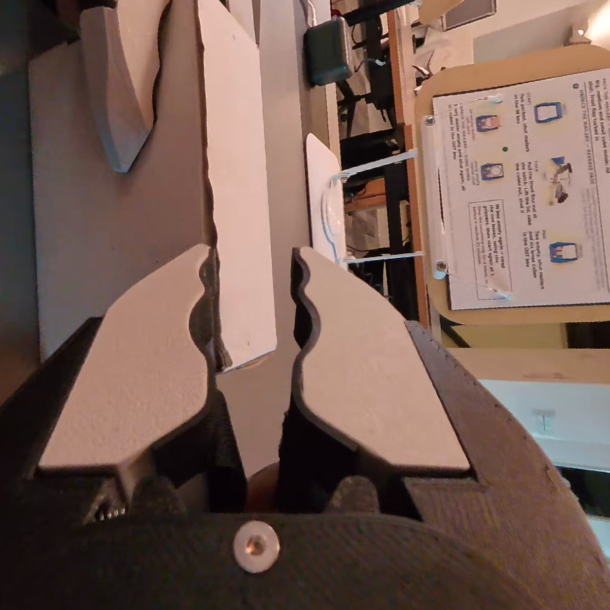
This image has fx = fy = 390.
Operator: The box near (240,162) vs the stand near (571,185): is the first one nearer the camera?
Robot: Yes
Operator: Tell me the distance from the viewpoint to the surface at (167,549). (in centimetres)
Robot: About 5.0 centimetres
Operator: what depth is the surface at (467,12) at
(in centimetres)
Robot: About 258.6 centimetres
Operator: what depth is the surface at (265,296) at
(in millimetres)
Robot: About 179 millimetres
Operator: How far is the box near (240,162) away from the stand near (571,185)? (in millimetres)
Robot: About 509 millimetres
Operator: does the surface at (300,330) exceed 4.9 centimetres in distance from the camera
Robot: Yes
